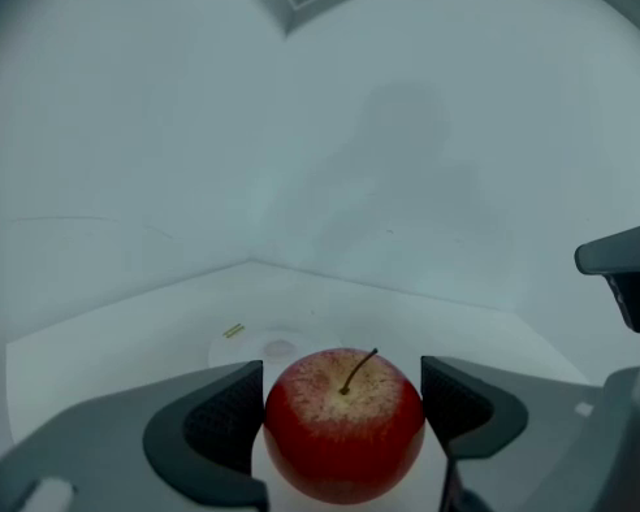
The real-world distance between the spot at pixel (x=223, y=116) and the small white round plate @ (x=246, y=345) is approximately 20 inches.
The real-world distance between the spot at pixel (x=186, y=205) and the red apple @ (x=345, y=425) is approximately 19 inches.
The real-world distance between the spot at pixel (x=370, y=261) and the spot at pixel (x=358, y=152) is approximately 12 inches.
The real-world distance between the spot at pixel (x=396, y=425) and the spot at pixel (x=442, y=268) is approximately 19 inches.
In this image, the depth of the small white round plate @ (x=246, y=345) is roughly 9 inches.
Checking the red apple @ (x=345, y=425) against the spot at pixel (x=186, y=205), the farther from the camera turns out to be the spot at pixel (x=186, y=205).
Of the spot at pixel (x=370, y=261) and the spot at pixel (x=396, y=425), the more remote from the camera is the spot at pixel (x=370, y=261).
